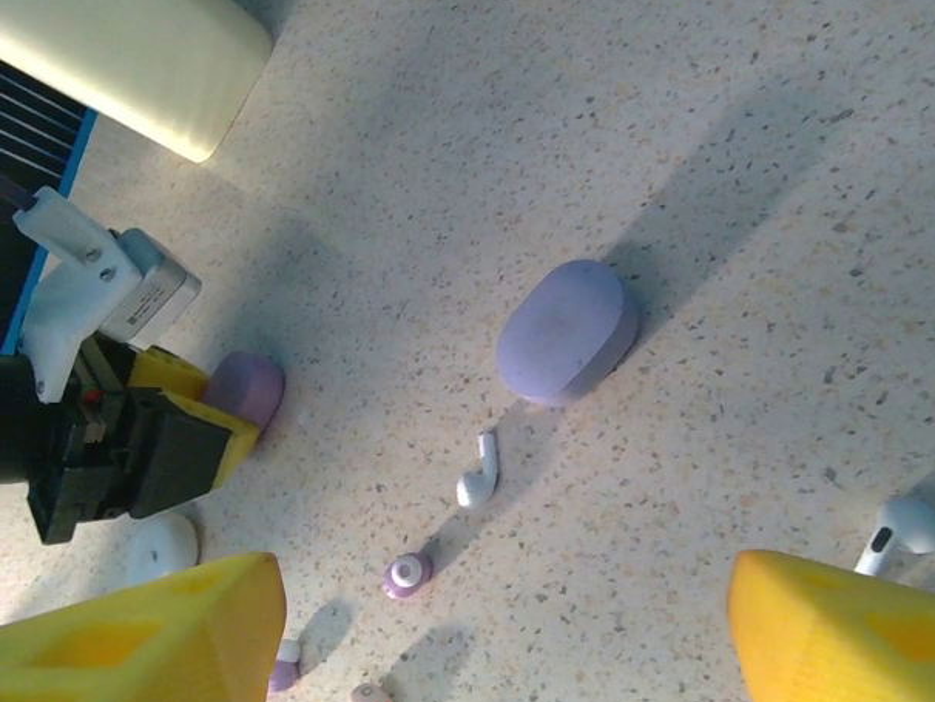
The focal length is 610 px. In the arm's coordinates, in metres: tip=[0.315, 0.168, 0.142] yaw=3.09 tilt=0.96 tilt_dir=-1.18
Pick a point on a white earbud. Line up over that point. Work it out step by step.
White earbud: at (911, 523)
Where the gripper would land: (715, 586)
Error right in the picture ~ 0.058 m
Error up in the picture ~ 0.015 m
Picture right, in the arm's axes = (cos(yaw), sin(yaw)) = (cos(3.09), sin(3.09)) = (-0.999, 0.052)
Picture up, in the arm's axes = (-sin(yaw), cos(yaw)) = (-0.052, -0.999)
Move = error right * picture right + error up * picture up = 0.058 * (-0.999, 0.052) + 0.015 * (-0.052, -0.999) = (-0.059, -0.012) m
Goal = tip + move = (0.315, 0.168) + (-0.059, -0.012) = (0.256, 0.156) m
Distance to move = sqrt((-0.059)**2 + (-0.012)**2) = 0.060 m
Lined up before the move (within 0.02 m)? 0.060 >= 0.02, so no
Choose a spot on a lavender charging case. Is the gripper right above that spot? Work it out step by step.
Lavender charging case: at (571, 330)
Where the gripper would land: (715, 586)
Error right in the picture ~ -0.033 m
Error up in the picture ~ 0.088 m
Picture right, in the arm's axes = (cos(yaw), sin(yaw)) = (cos(3.09), sin(3.09)) = (-0.999, 0.052)
Picture up, in the arm's axes = (-sin(yaw), cos(yaw)) = (-0.052, -0.999)
Move = error right * picture right + error up * picture up = -0.033 * (-0.999, 0.052) + 0.088 * (-0.052, -0.999) = (0.028, -0.090) m
Goal = tip + move = (0.315, 0.168) + (0.028, -0.090) = (0.343, 0.078) m
Distance to move = sqrt(0.028**2 + (-0.090)**2) = 0.094 m
Lined up (within 0.02 m)? 0.094 >= 0.02, so no
